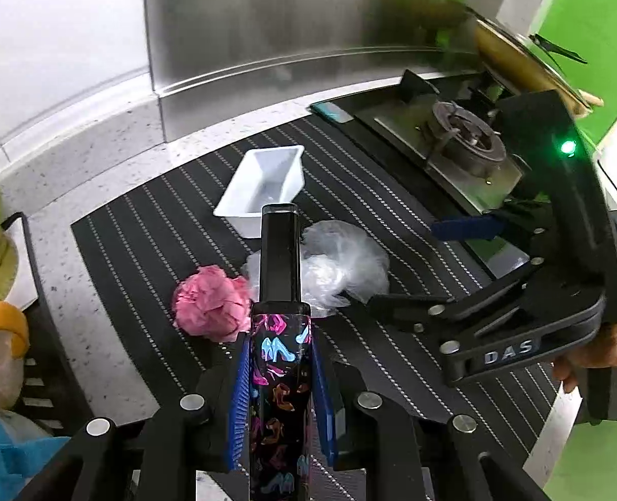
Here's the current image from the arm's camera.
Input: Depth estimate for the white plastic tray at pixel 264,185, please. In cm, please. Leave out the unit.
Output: 27.2
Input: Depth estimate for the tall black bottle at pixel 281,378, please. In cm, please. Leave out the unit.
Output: 10.0
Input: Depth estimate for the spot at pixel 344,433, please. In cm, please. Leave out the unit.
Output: 6.8
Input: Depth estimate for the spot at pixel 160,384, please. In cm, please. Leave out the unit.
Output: 17.6
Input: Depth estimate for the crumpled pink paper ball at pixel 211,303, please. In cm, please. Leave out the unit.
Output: 17.4
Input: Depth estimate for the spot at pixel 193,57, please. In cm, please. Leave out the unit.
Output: 24.6
